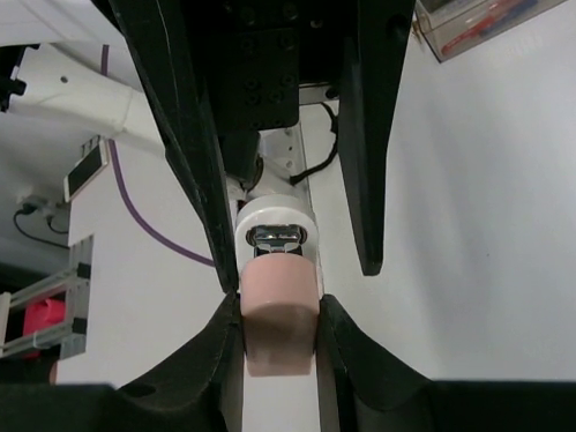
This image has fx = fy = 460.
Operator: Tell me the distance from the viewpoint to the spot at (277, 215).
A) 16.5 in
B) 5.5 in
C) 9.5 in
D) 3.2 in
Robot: B)
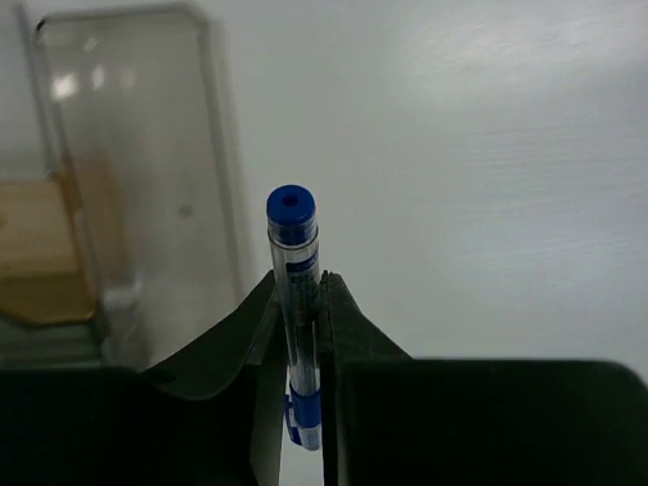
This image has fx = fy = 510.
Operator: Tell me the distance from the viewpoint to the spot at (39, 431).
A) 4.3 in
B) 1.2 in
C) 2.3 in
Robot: B)
